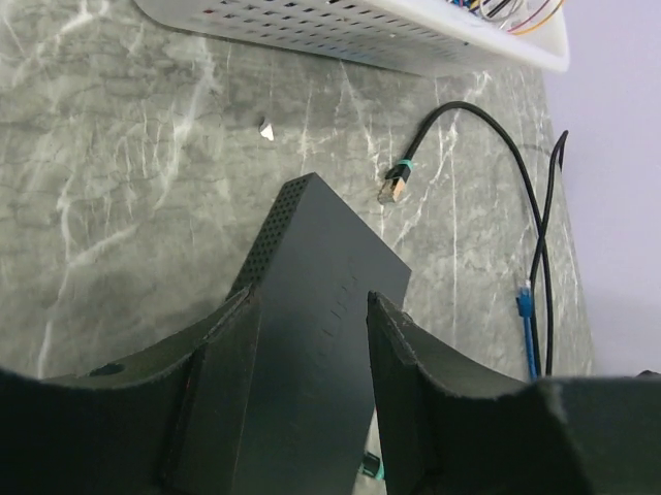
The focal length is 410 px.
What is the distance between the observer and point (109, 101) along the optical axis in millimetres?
168

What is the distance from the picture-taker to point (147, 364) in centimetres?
7.9

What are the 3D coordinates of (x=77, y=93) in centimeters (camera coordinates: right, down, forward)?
(-10.0, -6.3, 16.0)

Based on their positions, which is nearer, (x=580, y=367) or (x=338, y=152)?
(x=338, y=152)

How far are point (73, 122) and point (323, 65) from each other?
165 mm

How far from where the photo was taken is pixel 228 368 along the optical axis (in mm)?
105

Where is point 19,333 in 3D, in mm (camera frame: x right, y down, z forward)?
(-106, 29, 137)

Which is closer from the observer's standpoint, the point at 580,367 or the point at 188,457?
the point at 188,457

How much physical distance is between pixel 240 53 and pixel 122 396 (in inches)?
8.35

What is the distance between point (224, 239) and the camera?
19.9cm

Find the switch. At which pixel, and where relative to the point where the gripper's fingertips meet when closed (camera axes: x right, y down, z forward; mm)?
(319,258), offset (1, -13, 58)

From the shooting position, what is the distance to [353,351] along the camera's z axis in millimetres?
217

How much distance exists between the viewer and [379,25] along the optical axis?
196 mm

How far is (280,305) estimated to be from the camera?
0.609ft

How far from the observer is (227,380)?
104 mm

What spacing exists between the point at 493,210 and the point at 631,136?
1.174ft

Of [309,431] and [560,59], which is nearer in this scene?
[309,431]

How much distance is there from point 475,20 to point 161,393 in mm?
200
